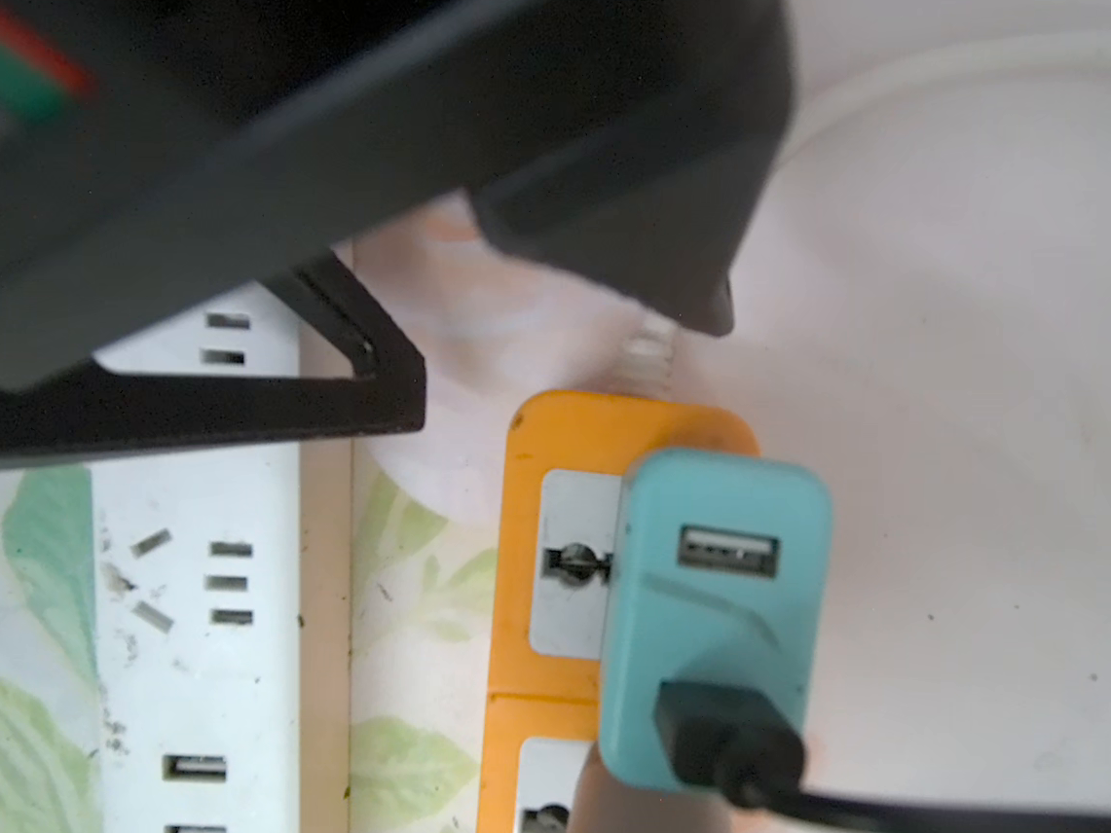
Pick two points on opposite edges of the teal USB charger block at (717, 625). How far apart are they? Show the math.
Actual size ≈ 3.0 cm
Edges: (608, 609), (815, 640)
Size in the image = √((815 − 608)² + (640 − 609)²) = 209 px
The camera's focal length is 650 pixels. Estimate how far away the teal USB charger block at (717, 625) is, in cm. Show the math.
Distance from the camera = focal length × actual size ÷ size in the image = 650 × 3.0 ÷ 209 = 9.3 cm
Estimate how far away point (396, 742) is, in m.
0.163
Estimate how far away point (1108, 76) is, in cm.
15.0
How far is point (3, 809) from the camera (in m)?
0.162
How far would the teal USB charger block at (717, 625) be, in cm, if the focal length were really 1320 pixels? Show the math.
Distance from the camera = focal length × actual size ÷ size in the image = 1320 × 3.0 ÷ 209 = 18.9 cm
